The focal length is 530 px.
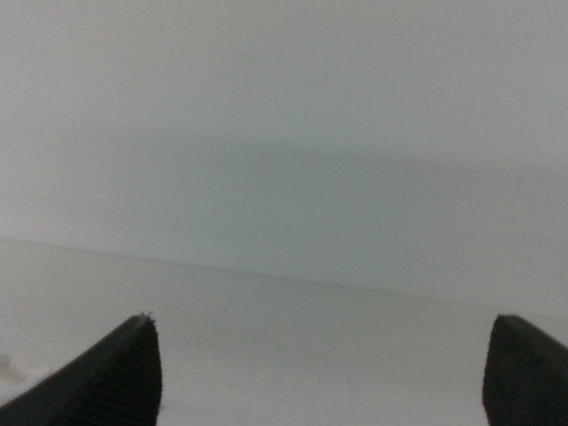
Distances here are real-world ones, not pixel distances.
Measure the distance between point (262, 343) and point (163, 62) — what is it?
13.23 inches

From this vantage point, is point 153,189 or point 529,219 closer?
point 529,219

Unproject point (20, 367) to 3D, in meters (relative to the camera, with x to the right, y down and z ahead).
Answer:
(-0.227, 0.133, 0.465)

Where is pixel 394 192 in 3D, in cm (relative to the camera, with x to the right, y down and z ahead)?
(12.7, -2.4, 61.3)

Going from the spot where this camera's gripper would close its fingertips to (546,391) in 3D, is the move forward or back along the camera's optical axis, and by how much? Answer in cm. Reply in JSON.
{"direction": "back", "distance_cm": 2.6}

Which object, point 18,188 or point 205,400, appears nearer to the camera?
point 205,400

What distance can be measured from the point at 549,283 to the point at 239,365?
1.213 feet

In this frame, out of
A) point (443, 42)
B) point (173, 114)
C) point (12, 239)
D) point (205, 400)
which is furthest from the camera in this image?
point (12, 239)

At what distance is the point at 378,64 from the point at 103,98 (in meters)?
0.326

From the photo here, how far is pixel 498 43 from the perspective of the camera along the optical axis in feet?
1.793

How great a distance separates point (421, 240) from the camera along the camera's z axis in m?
0.625

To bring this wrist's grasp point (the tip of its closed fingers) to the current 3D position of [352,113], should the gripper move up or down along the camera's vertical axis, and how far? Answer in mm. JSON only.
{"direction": "up", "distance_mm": 144}

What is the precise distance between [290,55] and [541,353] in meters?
0.532

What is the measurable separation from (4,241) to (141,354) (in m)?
0.719

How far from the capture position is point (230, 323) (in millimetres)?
565

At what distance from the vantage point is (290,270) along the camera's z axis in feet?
2.195

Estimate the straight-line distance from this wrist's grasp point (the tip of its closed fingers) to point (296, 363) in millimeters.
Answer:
400

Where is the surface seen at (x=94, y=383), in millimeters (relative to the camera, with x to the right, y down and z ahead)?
(-31, 28, 87)

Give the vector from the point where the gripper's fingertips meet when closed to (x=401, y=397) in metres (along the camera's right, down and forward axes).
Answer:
(0.094, 0.127, 0.347)

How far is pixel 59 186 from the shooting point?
69.5 centimetres

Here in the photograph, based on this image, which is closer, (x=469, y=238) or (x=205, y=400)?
(x=205, y=400)

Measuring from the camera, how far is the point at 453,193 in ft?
1.973

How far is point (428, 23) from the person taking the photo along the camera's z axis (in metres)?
0.552

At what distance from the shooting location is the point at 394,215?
0.622 m

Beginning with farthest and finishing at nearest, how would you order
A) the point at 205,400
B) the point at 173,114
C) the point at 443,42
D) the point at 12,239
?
1. the point at 12,239
2. the point at 173,114
3. the point at 443,42
4. the point at 205,400

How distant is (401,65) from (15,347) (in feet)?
1.545

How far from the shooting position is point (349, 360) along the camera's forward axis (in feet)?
1.691
